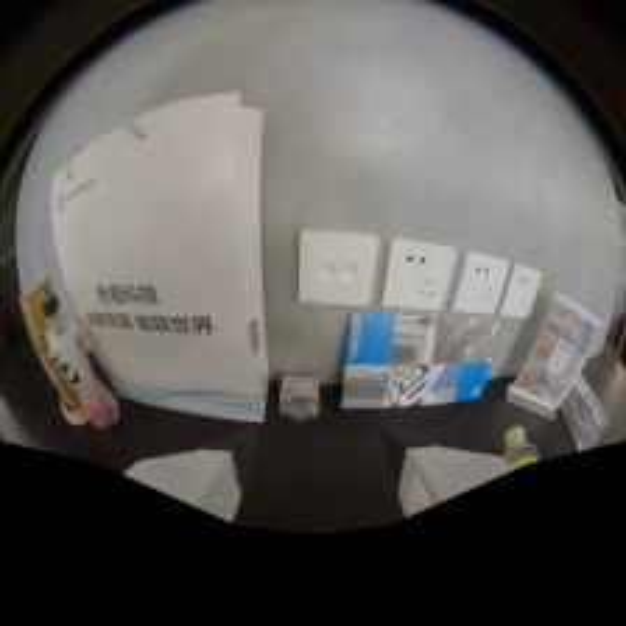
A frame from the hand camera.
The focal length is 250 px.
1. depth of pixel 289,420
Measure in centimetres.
30.4 centimetres
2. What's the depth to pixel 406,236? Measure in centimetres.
25.1 centimetres
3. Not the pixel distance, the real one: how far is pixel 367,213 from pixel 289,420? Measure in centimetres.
27.2 centimetres
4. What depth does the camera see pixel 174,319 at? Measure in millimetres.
204 millimetres
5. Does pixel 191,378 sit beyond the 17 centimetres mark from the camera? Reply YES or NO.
YES
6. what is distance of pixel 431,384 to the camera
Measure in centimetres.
32.0 centimetres
